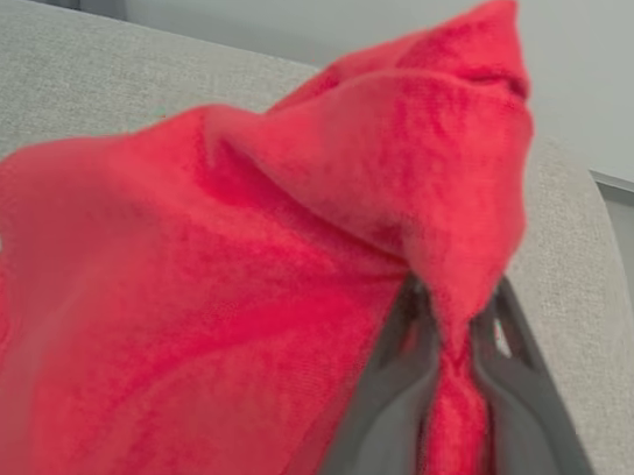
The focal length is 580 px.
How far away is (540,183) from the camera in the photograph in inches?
14.12

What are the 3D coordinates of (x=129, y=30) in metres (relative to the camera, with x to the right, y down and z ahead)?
(-0.105, -0.120, 0.369)

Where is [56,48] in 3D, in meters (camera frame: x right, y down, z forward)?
(-0.134, -0.100, 0.342)

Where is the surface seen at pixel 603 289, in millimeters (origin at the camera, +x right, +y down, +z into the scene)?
(176, 32, 328)

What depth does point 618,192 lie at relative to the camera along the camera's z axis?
821 millimetres

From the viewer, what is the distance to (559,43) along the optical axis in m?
0.596

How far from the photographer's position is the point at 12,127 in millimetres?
304

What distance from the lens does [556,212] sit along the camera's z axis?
347mm

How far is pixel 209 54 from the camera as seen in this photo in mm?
368

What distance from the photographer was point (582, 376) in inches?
11.44

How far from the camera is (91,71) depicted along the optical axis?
1.099 ft

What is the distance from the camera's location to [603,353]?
0.303m
